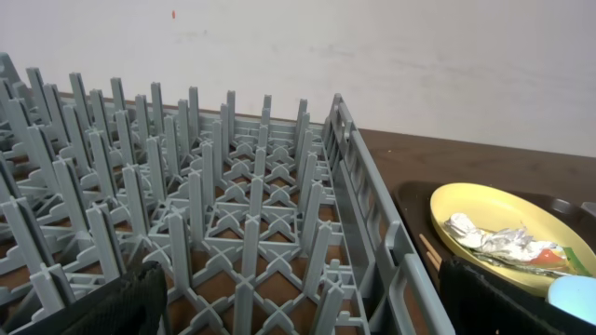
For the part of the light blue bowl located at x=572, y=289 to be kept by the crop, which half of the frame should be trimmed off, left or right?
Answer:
Left.
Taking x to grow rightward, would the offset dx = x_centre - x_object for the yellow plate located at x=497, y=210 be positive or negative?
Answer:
Negative.
